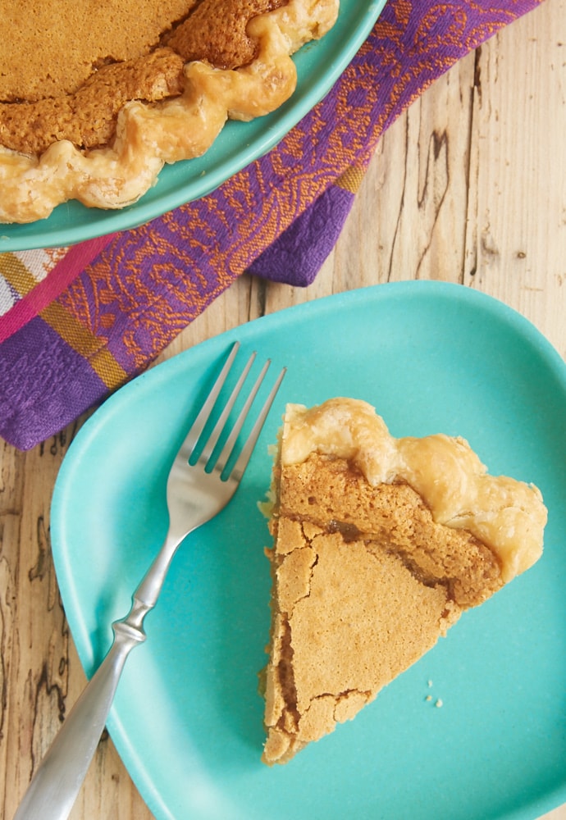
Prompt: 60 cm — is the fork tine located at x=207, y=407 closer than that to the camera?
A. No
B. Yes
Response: B.

